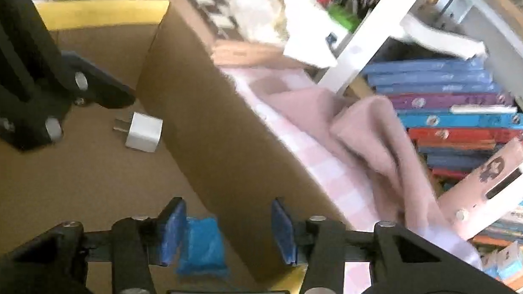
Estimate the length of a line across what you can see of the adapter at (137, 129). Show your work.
Physical size ≈ 3.3 cm
Endpoints: (132, 148), (142, 113)
Size in pixels = sqrt((142 - 132)^2 + (148 - 113)^2) = 36 px
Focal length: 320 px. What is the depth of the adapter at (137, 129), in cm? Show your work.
Depth = focal length * physical size / size in pixels = 320 * 3.3 / 36 = 29.3 cm
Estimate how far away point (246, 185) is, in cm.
23.0
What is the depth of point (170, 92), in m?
0.282
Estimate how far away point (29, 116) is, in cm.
8.5
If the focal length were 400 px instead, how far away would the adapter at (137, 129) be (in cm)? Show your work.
Depth = focal length * physical size / size in pixels = 400 * 3.3 / 36 = 36.7 cm
